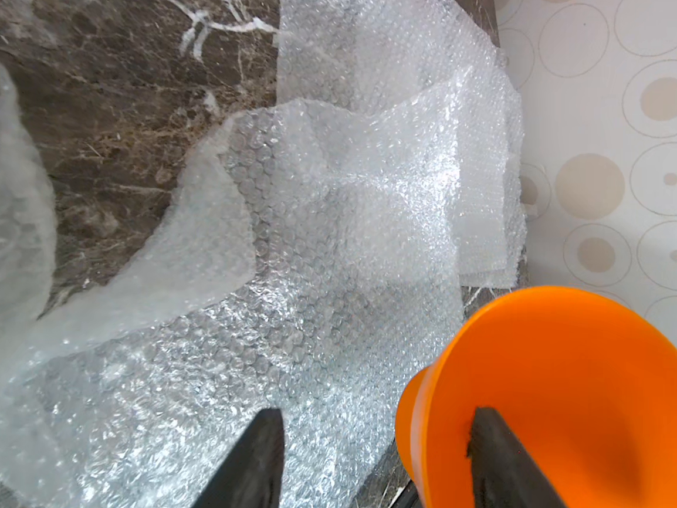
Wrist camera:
Q: Tell me if the tool tip is pointed at the bubble wrap sheet at 285,295 with no more than 2 in of miss.
A: no
Q: would 20 in of forward travel leave the gripper short of the bubble wrap sheet at 285,295
A: no
